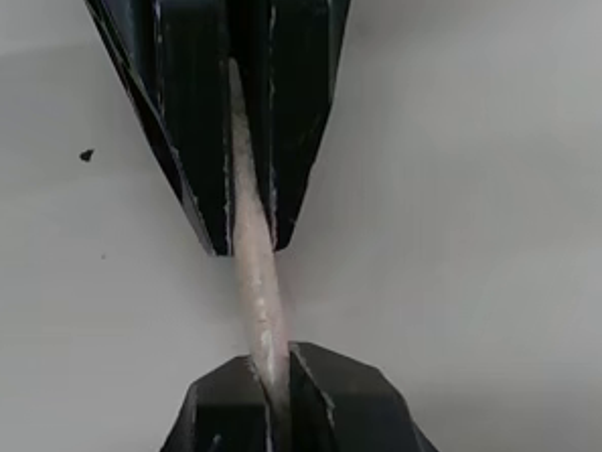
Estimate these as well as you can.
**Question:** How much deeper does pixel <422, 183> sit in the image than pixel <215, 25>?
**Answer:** 1.7 inches.

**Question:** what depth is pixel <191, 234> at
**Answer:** 4.8 inches.

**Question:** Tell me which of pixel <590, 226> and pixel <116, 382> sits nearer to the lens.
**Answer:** Pixel <116, 382>.

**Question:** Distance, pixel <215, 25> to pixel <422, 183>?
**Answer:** 2.1 inches.

